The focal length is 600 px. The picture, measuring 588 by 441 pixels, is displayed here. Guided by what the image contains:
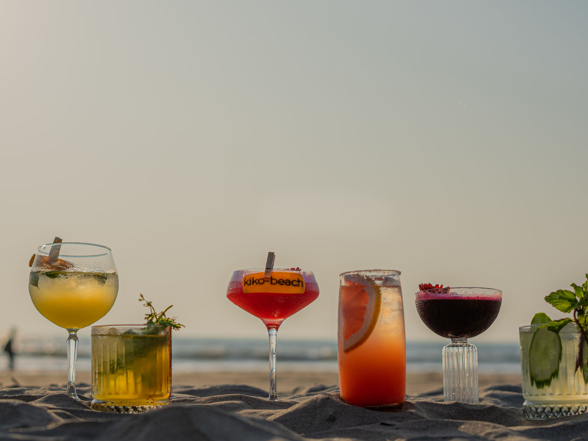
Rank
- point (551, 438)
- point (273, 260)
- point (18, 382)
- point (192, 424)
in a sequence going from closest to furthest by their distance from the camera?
point (192, 424)
point (551, 438)
point (273, 260)
point (18, 382)

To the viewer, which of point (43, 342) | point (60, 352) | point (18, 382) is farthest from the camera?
point (43, 342)

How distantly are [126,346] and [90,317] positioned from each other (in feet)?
1.87

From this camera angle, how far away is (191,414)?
1894 millimetres

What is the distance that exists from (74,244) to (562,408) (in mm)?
2401

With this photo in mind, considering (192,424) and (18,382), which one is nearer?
(192,424)

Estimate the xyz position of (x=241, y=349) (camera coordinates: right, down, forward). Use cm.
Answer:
(-232, 562, 2613)

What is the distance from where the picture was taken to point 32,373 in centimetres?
945

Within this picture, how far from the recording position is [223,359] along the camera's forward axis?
20185 millimetres

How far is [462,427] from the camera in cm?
227

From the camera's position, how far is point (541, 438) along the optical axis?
2.18m

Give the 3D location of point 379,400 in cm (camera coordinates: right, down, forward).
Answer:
(37, 79, 264)

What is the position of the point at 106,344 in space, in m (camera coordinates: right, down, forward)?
(-0.83, 0.55, 2.64)

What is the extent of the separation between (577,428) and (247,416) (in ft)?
4.15

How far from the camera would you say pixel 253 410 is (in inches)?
107

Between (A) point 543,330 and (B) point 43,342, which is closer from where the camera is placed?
(A) point 543,330

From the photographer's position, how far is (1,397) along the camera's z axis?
2976mm

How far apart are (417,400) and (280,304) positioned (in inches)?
34.7

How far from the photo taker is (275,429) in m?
2.00

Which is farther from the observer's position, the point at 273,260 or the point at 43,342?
the point at 43,342

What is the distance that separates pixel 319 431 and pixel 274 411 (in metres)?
0.40

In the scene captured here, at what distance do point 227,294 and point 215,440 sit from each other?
5.59 ft

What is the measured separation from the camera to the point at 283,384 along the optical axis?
25.2 ft
